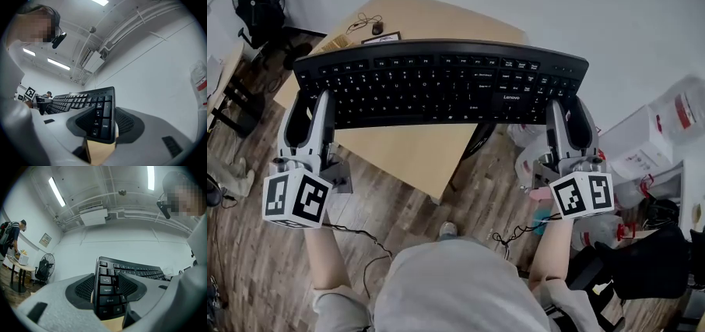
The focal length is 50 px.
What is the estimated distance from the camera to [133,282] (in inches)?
2.03

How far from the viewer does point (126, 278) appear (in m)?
0.066

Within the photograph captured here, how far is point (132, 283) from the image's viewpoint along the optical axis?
0.053 meters

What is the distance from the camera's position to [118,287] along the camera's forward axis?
84mm

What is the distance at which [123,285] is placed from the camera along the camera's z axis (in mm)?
70

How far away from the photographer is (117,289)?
0.259 ft

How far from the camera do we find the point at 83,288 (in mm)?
58

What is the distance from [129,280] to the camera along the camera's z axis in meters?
0.058
